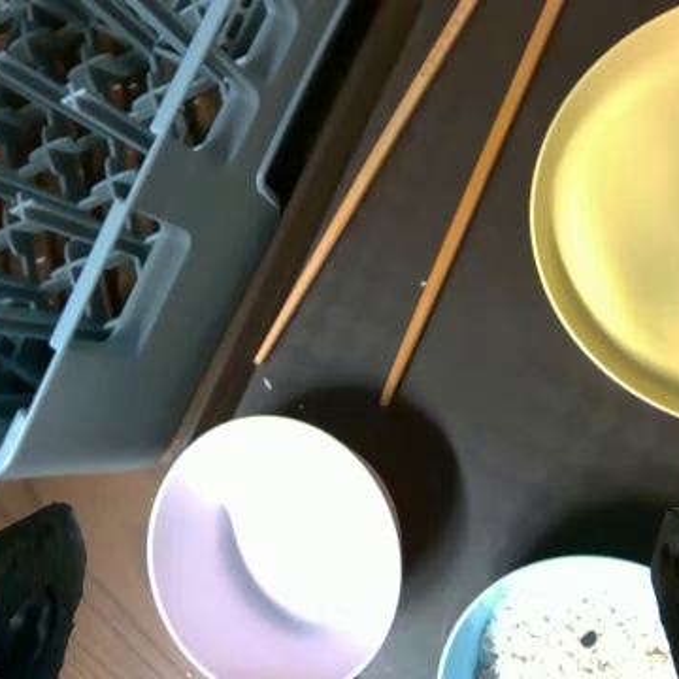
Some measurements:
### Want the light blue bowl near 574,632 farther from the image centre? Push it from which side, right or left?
left

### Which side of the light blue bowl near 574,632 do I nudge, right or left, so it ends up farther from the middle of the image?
left

